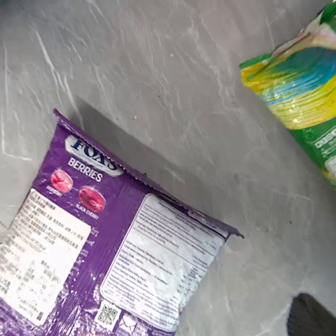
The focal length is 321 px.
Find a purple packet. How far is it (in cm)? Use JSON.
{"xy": [112, 261], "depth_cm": 19.0}
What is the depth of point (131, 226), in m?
0.195
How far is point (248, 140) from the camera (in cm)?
23.4
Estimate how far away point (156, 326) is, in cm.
18.7
